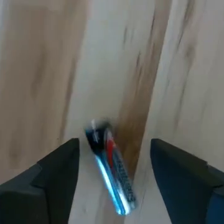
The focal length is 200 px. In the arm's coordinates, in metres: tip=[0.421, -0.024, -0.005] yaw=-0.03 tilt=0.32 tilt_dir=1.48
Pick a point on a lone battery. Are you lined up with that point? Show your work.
Lone battery: at (111, 177)
Where the gripper would land: (118, 149)
Gap right in the picture ≈ -0.005 m
Gap up in the picture ≈ -0.013 m
Picture right, in the arm's axes = (cos(yaw), sin(yaw)) = (cos(-0.03), sin(-0.03)) = (1.000, -0.030)
Picture up, in the arm's axes = (-sin(yaw), cos(yaw)) = (0.030, 1.000)
Move = gap right · picture right + gap up · picture up = -0.005 · (1.000, -0.030) + (-0.013) · (0.030, 1.000) = (-0.005, -0.013) m
Target = tip + move = (0.421, -0.024) + (-0.005, -0.013) = (0.416, -0.037) m
Length of the move = √((-0.005)² + (-0.013)²) = 0.014 m
Lined up (within 0.02 m)? 0.014 < 0.02, so yes
